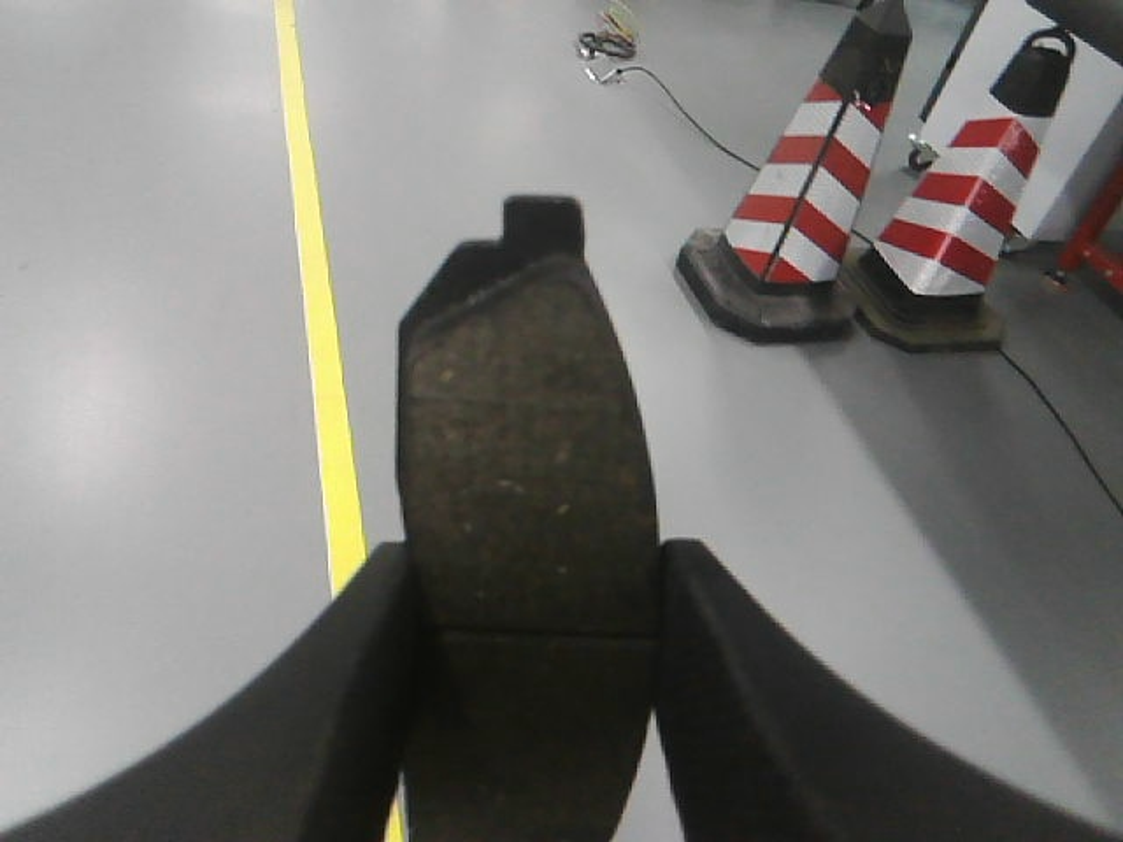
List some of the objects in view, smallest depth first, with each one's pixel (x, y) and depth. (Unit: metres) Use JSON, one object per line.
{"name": "red white striped cone", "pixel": [771, 274], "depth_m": 1.919}
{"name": "red white striped cone", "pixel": [922, 285], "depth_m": 2.011}

